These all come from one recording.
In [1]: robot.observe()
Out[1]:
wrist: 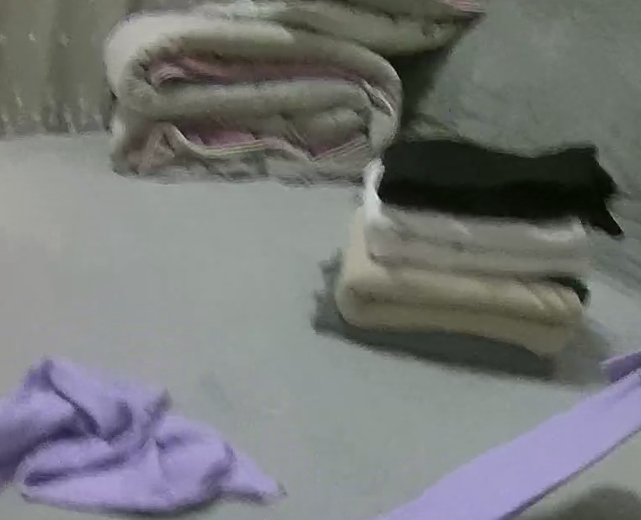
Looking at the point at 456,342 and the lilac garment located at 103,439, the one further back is the point at 456,342.
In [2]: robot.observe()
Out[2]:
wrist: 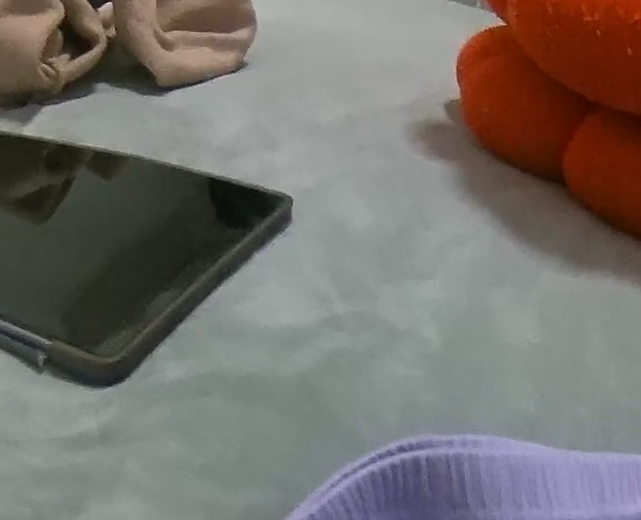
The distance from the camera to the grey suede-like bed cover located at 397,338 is twenty-eight centimetres.
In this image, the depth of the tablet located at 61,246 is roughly thirty centimetres.
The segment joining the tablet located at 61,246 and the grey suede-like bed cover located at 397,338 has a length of seventeen centimetres.
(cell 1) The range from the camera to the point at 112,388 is thirty-four centimetres.
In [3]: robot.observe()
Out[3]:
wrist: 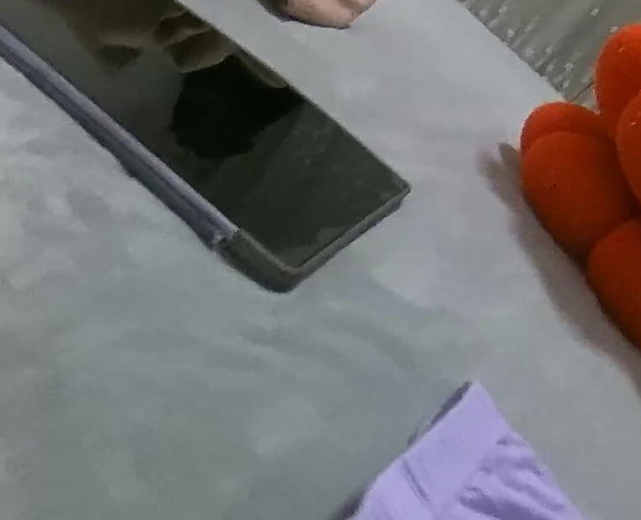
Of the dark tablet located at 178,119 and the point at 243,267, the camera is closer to the point at 243,267.
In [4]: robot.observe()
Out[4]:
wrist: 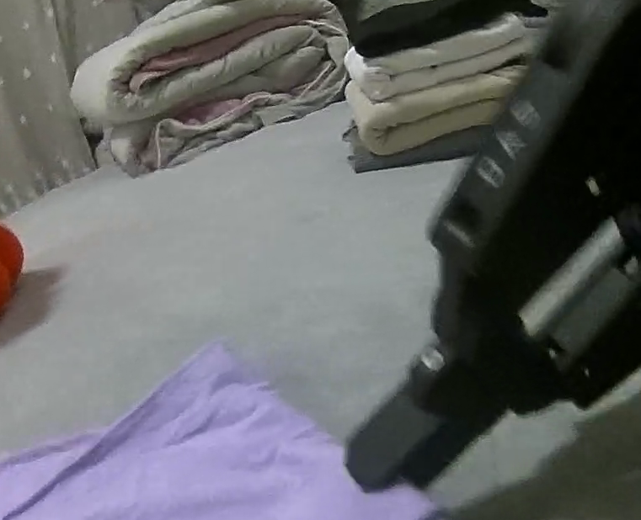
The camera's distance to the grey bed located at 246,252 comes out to fifty centimetres.
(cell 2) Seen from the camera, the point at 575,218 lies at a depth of forty-three centimetres.
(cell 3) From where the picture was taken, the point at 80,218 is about twenty-two centimetres away.
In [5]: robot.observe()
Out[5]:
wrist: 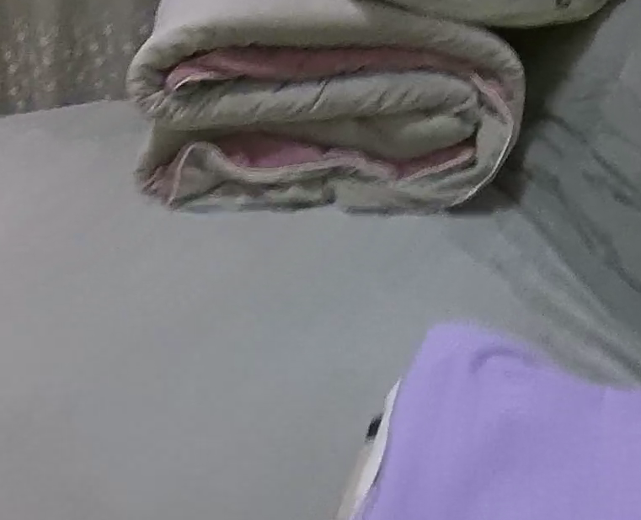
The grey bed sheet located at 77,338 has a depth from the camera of fifty centimetres.
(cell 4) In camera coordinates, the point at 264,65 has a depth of one hundred twenty-three centimetres.
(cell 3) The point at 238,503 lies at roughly seventeen centimetres from the camera.
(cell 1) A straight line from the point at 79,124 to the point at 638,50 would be two hundred three centimetres long.
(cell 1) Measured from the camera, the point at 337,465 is thirty-four centimetres away.
